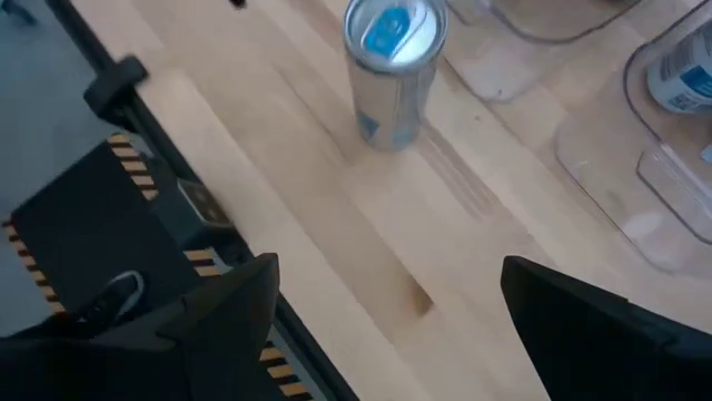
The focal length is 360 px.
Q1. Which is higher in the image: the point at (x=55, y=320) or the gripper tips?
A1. the gripper tips

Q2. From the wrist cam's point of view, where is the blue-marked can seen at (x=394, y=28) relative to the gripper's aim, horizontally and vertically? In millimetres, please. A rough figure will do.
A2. right: 7 millimetres, up: 74 millimetres

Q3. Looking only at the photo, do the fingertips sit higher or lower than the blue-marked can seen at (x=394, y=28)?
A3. lower

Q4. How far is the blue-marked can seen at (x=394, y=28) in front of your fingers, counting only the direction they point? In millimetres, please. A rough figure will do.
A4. about 100 millimetres

